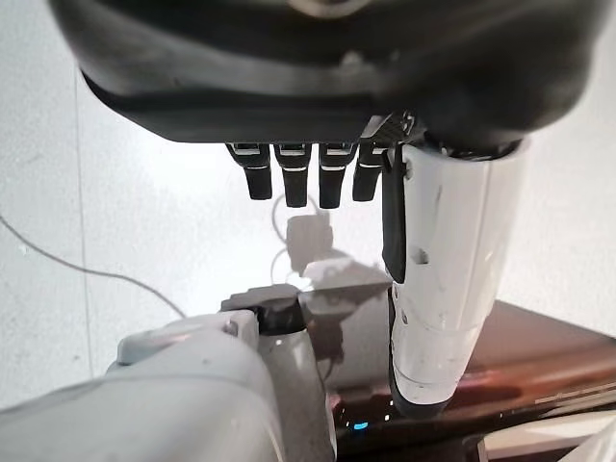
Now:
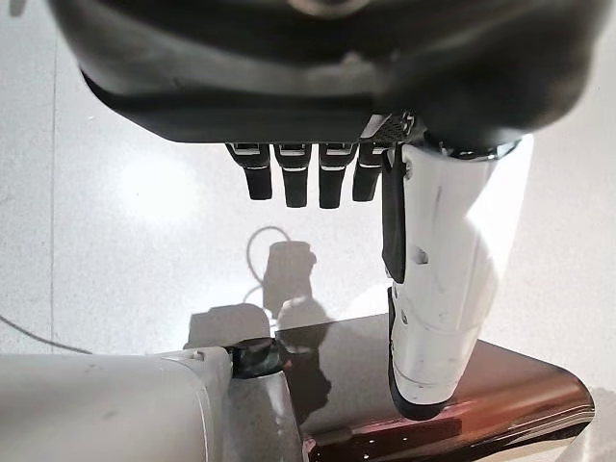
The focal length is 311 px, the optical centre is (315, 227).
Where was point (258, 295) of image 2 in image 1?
[282, 256]
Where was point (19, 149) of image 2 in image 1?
[45, 107]
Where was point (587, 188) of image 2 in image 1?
out of view
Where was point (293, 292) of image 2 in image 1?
[317, 254]
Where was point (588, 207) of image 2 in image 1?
out of view
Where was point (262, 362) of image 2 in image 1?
[285, 321]
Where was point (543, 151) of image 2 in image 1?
[600, 105]
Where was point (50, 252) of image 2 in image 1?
[79, 210]
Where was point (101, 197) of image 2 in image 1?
[125, 156]
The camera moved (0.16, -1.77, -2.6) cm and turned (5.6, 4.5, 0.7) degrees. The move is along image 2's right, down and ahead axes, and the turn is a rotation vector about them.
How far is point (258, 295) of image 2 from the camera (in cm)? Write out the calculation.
Same point in image 1: (282, 256)
Lens distortion: small
Without the rotation = (282, 256) rotated by (-5.6, -4.5, -0.7) degrees = (257, 288)
Parallax in y = 288 − 295 = -7 px, too small to triangulate
Estimated depth ≈ 62.2 cm
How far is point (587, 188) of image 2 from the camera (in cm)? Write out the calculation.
Same point in image 1: out of view, so can't triangulate
Estimated depth ≈ 82.4 cm
